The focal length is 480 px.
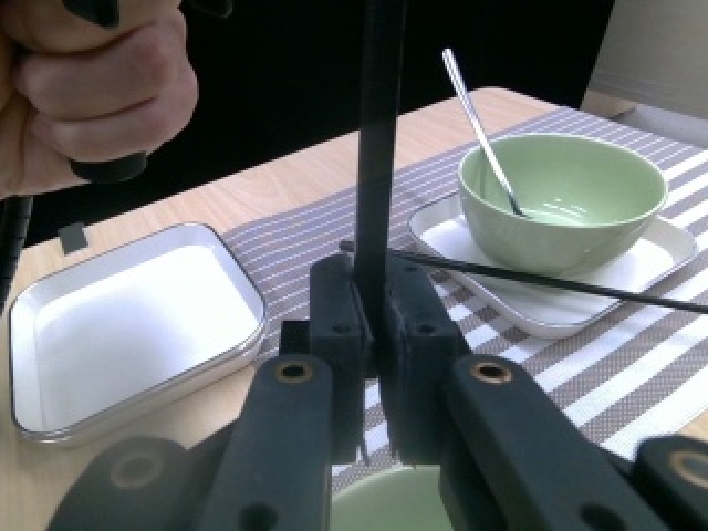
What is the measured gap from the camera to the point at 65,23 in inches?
4.42

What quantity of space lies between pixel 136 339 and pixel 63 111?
8.48 inches

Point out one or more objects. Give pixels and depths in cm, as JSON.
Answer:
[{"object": "white square plate", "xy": [439, 226], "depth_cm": 39.2}, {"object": "metal spoon", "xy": [474, 120], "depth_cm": 35.4}]

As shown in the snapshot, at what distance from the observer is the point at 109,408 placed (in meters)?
0.25

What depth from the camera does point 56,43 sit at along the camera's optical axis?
11.5cm

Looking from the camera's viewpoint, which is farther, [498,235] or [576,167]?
[576,167]

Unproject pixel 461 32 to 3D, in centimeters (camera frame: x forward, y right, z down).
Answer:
(109.8, 24.0, -52.7)

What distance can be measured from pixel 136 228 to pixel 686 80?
1641mm

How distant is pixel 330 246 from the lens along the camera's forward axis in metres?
0.38

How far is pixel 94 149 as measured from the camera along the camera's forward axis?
13.3 centimetres

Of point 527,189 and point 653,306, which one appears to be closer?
point 653,306

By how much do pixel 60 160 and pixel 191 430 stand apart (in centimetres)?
16.5

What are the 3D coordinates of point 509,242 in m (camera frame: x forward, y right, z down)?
(0.294, 0.092, -0.014)

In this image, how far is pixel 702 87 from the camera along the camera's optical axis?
4.727 ft

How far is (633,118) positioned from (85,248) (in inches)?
84.06

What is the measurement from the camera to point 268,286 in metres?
0.35

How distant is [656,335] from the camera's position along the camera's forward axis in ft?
0.96

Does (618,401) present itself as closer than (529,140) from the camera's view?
Yes
